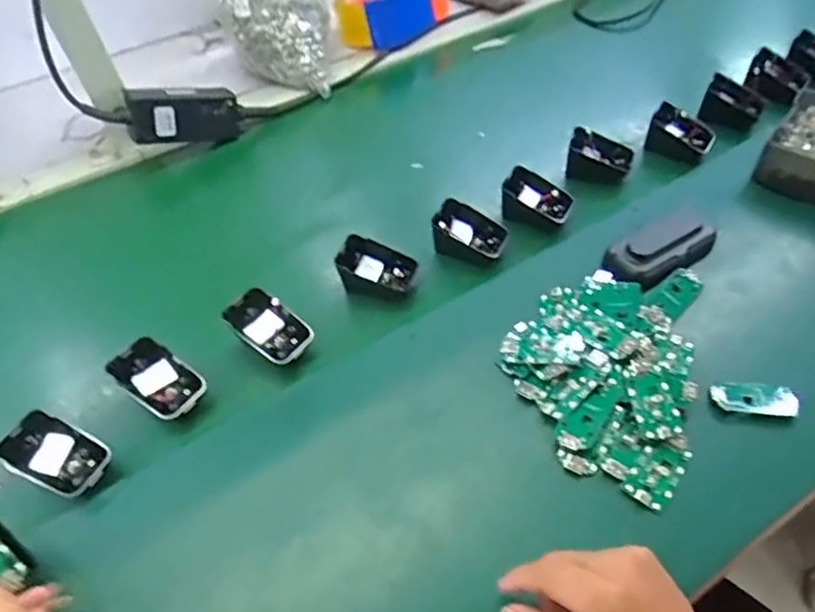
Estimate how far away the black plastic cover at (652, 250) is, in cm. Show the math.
Endpoints: (614, 279), (711, 225)
Physical size ≈ 10.1 cm
Size in pixels = √((711 − 614)² + (279 − 225)²) = 111 px
Focal length ≈ 600 px
Depth = focal length × physical size ÷ size in pixels = 600 × 10.1 ÷ 111 = 54.6 cm
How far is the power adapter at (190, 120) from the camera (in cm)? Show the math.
Endpoints: (129, 117), (241, 115)
Physical size ≈ 12.4 cm
Size in pixels = √((241 − 129)² + (117 − 115)²) = 112 px
Depth = focal length × physical size ÷ size in pixels = 600 × 12.4 ÷ 112 = 66.4 cm
